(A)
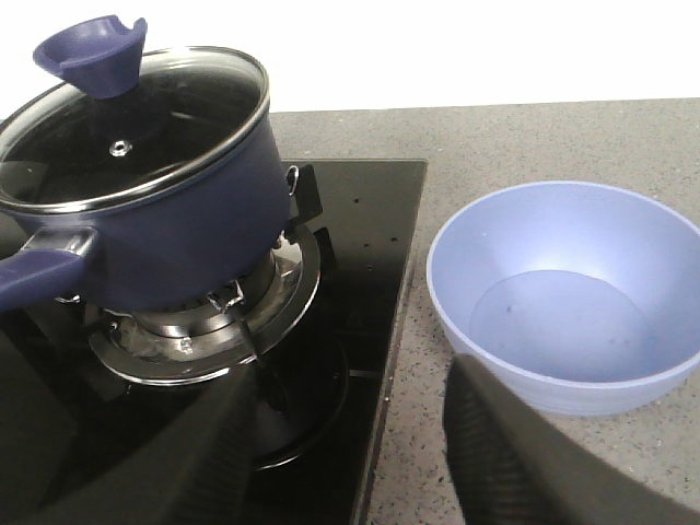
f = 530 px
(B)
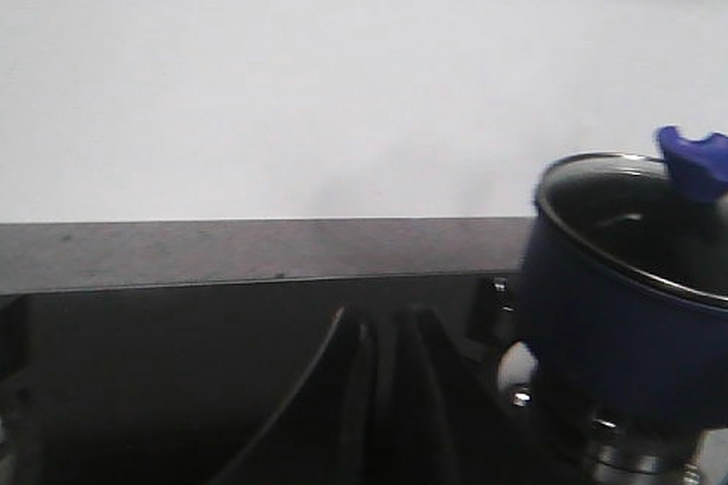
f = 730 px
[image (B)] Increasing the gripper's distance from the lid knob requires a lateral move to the left.
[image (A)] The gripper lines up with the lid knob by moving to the left.
